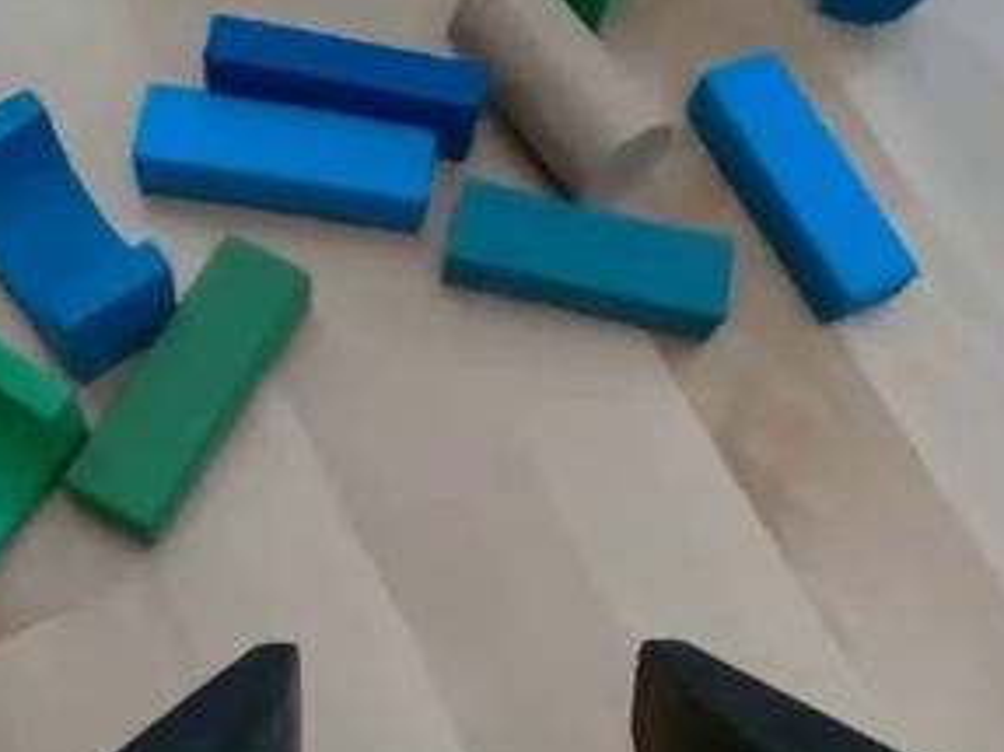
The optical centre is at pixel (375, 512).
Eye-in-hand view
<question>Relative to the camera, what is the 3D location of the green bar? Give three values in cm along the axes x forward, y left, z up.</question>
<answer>(26.7, 4.2, 2.9)</answer>
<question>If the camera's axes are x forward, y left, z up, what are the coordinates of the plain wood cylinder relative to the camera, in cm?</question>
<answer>(29.1, -4.9, 11.1)</answer>
